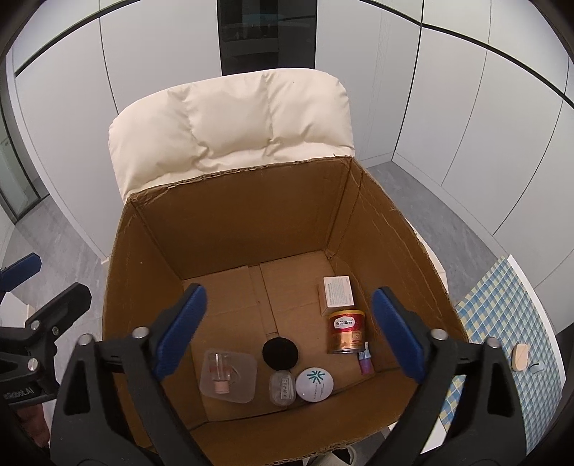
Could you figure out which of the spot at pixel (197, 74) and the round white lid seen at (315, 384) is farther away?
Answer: the spot at pixel (197, 74)
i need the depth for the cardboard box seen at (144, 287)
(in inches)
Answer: approximately 8.6 in
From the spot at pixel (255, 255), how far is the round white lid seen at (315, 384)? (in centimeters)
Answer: approximately 23.7 cm
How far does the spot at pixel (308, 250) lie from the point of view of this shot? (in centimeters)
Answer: approximately 42.2 cm
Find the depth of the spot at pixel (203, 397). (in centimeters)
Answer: approximately 24.6 cm
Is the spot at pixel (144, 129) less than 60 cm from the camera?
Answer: yes
